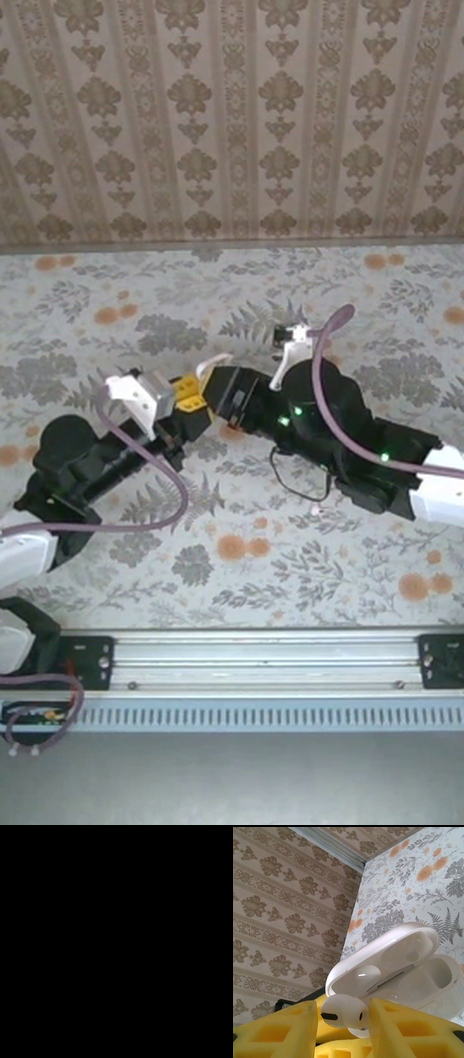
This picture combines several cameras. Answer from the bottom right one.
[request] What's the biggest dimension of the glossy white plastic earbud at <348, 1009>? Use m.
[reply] 0.021 meters.
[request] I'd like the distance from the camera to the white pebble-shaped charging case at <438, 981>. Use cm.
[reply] Close to 9.3 centimeters.
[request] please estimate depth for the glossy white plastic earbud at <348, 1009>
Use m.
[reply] The glossy white plastic earbud at <348, 1009> sits about 0.091 meters away.
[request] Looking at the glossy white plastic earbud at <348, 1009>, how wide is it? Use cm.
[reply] I'd put it at 1.4 centimeters.
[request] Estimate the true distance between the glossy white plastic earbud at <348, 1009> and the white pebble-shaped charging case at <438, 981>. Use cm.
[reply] Close to 4.3 centimeters.
